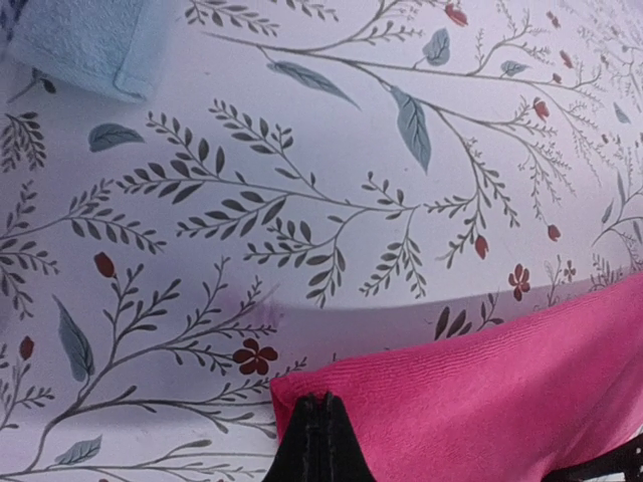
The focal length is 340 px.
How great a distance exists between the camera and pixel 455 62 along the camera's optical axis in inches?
5.98

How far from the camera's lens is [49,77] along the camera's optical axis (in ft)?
0.343

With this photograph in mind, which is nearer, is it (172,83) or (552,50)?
(172,83)

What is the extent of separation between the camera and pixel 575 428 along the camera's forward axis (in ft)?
0.456

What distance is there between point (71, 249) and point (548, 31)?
312mm

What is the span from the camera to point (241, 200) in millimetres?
121

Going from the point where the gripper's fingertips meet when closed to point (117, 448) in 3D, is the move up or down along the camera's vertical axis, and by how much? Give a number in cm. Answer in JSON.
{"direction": "down", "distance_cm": 3.0}

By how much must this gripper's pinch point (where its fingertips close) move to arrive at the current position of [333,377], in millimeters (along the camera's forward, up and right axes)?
(13, 5, 5)

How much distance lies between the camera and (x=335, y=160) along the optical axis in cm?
13.0

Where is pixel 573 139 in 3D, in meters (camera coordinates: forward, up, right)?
(0.172, 0.062, 0.163)

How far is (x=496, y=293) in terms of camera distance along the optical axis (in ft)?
0.472

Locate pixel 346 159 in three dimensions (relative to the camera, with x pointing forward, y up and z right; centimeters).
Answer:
(13.2, 3.0, 1.1)

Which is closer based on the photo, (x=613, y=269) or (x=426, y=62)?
(x=426, y=62)

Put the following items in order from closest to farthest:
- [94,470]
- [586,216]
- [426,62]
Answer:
[94,470]
[426,62]
[586,216]

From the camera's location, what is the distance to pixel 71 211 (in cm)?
10.5

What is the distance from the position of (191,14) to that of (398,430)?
18.9 centimetres

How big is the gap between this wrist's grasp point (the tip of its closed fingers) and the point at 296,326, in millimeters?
34

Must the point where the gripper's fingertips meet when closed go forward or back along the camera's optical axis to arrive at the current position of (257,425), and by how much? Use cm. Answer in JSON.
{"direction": "forward", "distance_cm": 2.0}

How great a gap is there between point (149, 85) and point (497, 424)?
20.4cm

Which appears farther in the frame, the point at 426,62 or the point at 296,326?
the point at 426,62

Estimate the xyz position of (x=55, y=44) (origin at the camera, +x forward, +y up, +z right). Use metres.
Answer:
(0.077, 0.062, -0.085)

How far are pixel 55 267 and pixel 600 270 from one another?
0.286 metres

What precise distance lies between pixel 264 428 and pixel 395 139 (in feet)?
0.416

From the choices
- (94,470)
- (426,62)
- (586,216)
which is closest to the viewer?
(94,470)

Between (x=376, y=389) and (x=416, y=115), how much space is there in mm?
113

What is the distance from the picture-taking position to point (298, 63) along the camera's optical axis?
0.430 ft

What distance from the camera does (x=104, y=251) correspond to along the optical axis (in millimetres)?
107
